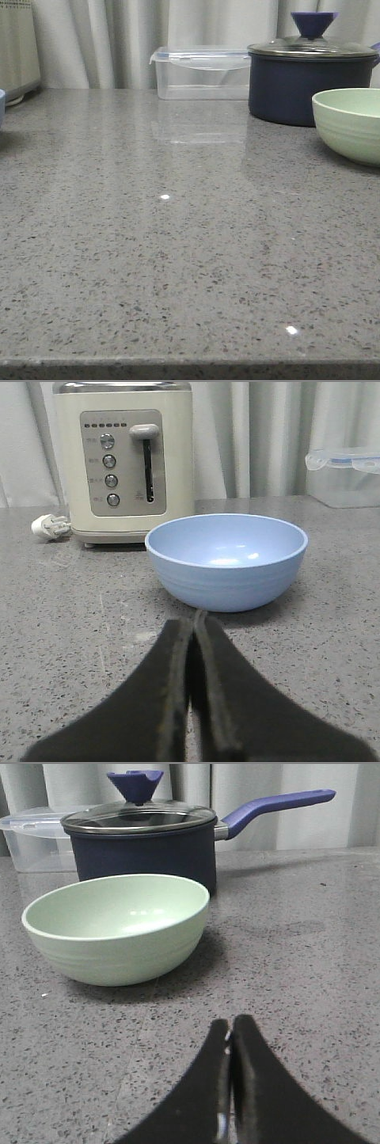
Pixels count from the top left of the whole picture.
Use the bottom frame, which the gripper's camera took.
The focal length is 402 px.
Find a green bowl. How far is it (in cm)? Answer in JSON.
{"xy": [118, 927], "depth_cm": 36.0}
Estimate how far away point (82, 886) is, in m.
0.349
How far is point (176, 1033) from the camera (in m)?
0.250
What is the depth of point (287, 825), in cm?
66.7
